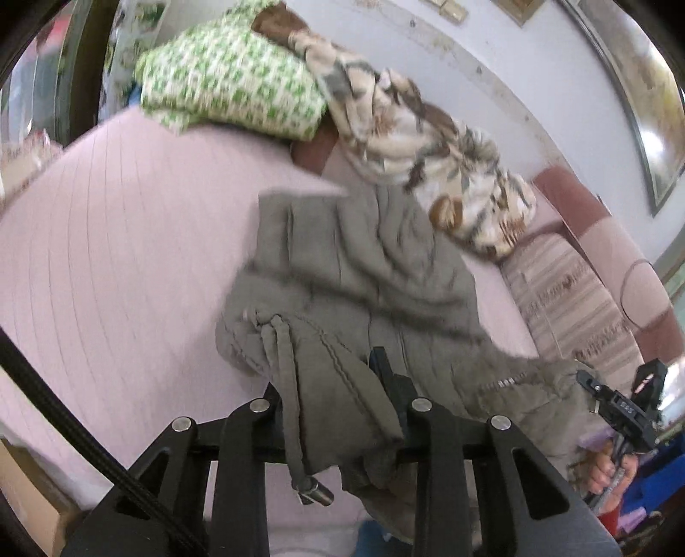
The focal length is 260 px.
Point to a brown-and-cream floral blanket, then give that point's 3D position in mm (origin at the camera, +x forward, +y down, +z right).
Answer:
[428, 142], at (656, -421, 254)

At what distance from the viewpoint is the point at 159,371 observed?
0.221m

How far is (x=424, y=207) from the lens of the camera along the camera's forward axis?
721 mm

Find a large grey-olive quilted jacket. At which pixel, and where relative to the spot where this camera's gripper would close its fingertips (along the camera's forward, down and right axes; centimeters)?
[364, 274], offset (25.1, -5.2, 3.4)

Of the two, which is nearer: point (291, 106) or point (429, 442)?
point (429, 442)

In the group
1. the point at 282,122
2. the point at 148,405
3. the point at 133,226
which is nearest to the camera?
the point at 148,405

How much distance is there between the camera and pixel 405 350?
0.381 metres

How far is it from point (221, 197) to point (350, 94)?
387mm

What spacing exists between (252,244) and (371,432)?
0.376 metres

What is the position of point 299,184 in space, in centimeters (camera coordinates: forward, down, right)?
(58.1, -23.8, -9.9)

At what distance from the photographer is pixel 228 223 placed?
39.7 centimetres

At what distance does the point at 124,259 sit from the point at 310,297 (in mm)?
268

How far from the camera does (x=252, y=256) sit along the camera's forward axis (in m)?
0.383

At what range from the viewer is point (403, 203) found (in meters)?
0.450

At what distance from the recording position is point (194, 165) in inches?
17.04

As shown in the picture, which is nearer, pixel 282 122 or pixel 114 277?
pixel 114 277

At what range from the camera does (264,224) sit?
37.8 cm

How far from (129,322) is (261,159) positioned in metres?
0.476

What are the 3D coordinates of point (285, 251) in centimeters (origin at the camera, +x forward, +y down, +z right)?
(35.7, -4.8, -7.7)

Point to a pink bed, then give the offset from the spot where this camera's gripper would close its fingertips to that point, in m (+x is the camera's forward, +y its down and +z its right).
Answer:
(120,240), offset (0.141, -0.100, -0.312)

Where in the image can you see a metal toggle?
(315,493)

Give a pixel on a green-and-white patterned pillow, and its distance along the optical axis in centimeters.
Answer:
[231,77], 41.0 centimeters
